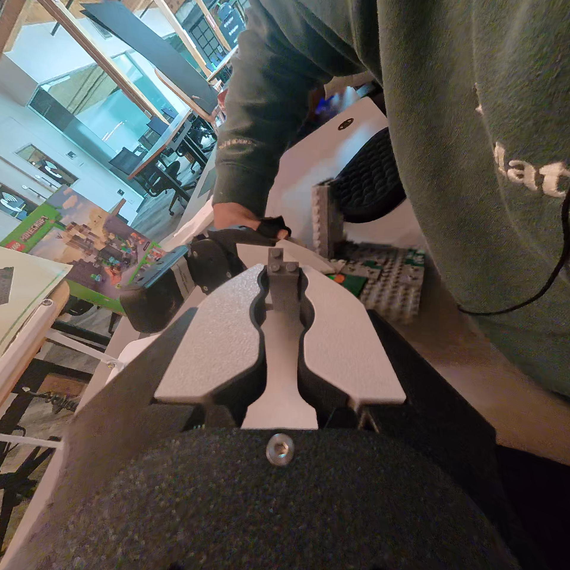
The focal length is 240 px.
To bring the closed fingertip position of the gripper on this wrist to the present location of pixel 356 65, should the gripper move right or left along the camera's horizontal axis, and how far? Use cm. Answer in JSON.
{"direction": "right", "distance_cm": 8.0}

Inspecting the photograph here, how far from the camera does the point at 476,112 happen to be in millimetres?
125

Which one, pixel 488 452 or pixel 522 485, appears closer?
pixel 488 452

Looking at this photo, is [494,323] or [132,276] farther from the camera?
[132,276]

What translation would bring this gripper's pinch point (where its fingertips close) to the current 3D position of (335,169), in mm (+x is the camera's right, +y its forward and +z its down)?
(93, 292, -202)

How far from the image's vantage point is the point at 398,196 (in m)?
0.301

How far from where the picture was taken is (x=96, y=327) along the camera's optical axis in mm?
2832

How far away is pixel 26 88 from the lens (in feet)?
13.484

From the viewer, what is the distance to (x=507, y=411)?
155mm

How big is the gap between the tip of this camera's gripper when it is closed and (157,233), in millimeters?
4167

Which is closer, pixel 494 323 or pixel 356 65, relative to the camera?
pixel 494 323

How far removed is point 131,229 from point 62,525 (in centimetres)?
70.7

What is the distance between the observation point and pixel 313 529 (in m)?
0.039

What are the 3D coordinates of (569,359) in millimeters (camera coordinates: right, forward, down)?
(154, 129, 40)

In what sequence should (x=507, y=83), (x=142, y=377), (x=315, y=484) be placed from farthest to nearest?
(x=507, y=83), (x=142, y=377), (x=315, y=484)

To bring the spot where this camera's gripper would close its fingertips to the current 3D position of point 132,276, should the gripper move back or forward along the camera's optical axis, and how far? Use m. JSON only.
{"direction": "forward", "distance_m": 0.450}

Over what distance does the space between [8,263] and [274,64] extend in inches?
19.80

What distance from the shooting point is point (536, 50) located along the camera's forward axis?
0.079m

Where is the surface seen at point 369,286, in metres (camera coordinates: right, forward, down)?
(0.067, 0.190, 0.002)

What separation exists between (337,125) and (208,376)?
0.612m

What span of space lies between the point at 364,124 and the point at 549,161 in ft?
1.488

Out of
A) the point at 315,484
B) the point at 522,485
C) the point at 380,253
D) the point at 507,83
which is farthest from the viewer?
the point at 380,253

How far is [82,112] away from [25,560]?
696.4cm

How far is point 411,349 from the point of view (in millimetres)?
78

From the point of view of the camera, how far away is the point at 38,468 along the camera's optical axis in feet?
5.991

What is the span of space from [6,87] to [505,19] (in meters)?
7.061

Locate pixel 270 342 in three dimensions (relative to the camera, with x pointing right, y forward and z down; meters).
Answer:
(-0.019, 0.302, 0.073)
